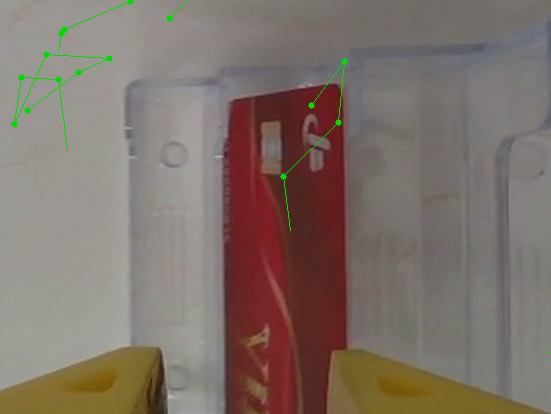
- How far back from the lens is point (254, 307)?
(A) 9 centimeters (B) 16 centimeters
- B
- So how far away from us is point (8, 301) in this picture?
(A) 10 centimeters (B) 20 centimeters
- B
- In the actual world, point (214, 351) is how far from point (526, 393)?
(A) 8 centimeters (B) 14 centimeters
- A
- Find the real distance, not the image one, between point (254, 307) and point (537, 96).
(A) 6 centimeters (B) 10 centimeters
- B
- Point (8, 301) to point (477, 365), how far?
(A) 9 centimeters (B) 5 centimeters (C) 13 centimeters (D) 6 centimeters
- C
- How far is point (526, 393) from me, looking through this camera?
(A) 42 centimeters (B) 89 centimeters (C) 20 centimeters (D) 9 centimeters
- C
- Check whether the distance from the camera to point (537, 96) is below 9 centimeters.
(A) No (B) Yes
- A
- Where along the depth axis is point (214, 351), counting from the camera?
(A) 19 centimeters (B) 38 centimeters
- A
